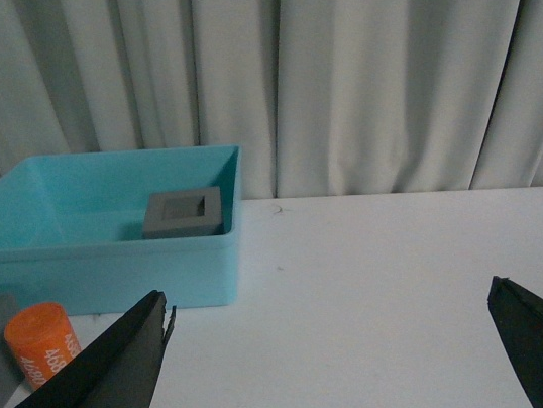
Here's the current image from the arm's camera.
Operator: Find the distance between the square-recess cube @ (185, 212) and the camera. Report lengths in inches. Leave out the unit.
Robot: 19.4
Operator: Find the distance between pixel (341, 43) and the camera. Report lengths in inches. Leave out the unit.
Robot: 20.4
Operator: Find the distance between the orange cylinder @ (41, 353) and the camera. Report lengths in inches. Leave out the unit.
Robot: 13.1
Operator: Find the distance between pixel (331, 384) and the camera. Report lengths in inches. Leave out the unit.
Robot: 14.6
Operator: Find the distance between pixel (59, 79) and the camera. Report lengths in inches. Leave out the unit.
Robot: 22.3
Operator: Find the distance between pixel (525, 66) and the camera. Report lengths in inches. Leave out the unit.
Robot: 21.0
